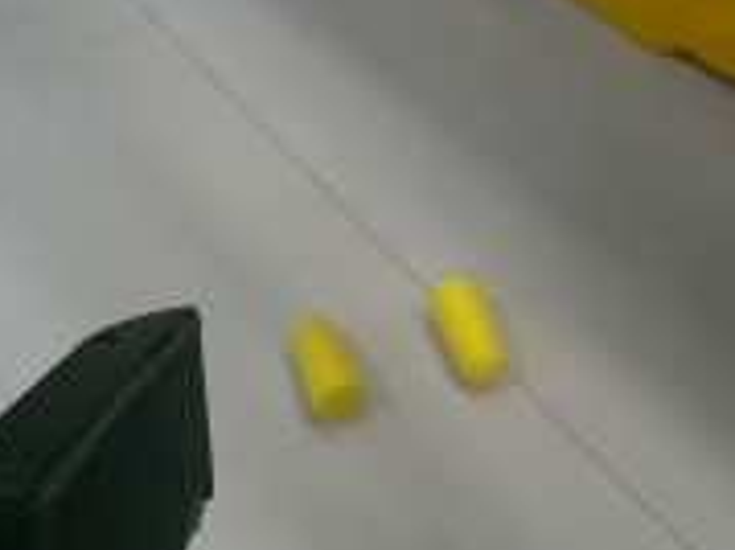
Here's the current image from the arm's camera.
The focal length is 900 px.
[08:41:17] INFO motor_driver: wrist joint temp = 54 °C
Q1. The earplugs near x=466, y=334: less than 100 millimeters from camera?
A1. No

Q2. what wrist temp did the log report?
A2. 54 °c

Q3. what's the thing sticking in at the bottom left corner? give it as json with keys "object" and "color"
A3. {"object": "gripper finger", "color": "black"}

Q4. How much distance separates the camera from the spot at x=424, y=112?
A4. Maybe 258 millimeters.

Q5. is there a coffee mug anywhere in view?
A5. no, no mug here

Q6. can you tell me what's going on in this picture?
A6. two small yellow foam earplugs are lying near each other on a pale, whitish-grey surface with a thin dark line running across it. a dark gripper finger pokes in from the lower left, and part of something yellow shows in the top right corner. the picture is a bit blurry.

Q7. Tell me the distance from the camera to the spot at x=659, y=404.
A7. 192 millimeters from the camera.

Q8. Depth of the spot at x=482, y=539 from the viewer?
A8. Roughly 178 millimeters from the viewpoint.

